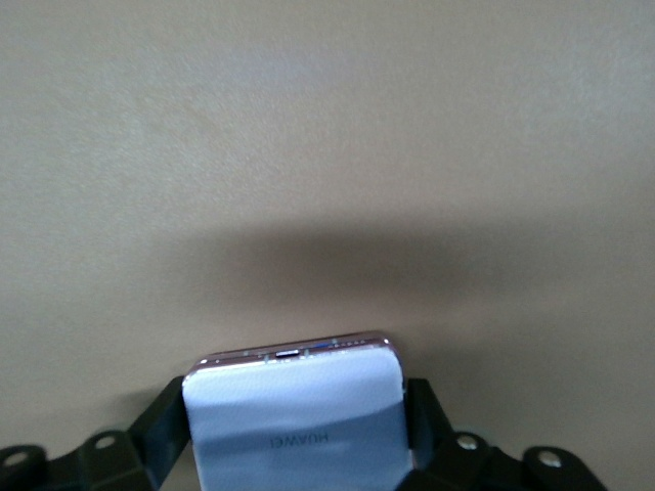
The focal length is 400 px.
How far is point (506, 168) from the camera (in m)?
0.15
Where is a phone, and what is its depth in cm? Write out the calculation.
Position in the image: (303, 414)
Endpoints: (191, 430), (403, 409)
Apparent size = sqrt((403 - 191)^2 + (430 - 409)^2) = 213 px
True size: about 7.2 cm
Depth = focal length * true size / apparent size = 400 * 7.2 / 213 = 13.5 cm
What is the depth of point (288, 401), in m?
0.13
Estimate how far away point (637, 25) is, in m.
0.14
